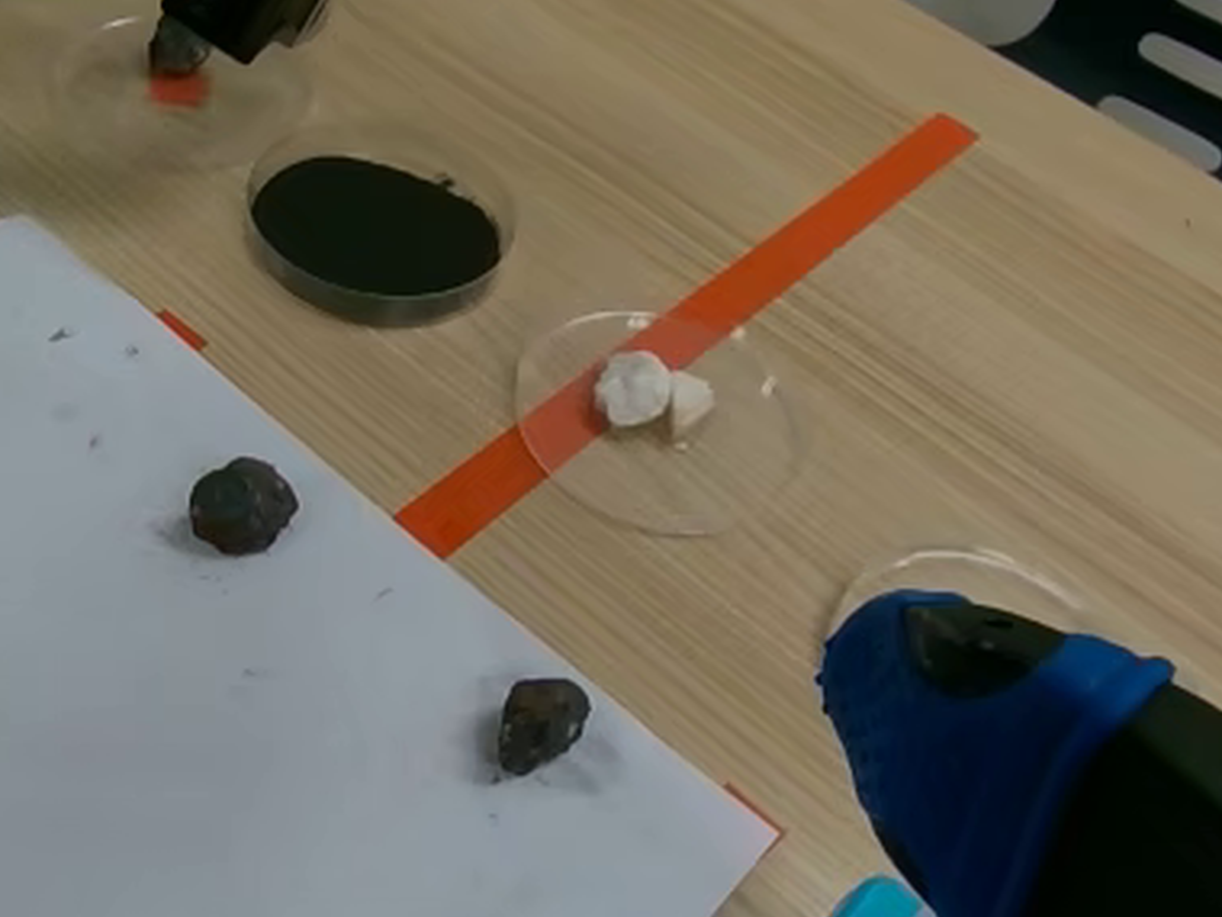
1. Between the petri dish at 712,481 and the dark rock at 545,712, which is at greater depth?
petri dish
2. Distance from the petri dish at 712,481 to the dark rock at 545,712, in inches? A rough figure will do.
4
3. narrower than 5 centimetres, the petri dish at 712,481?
no
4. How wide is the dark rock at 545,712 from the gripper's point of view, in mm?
20
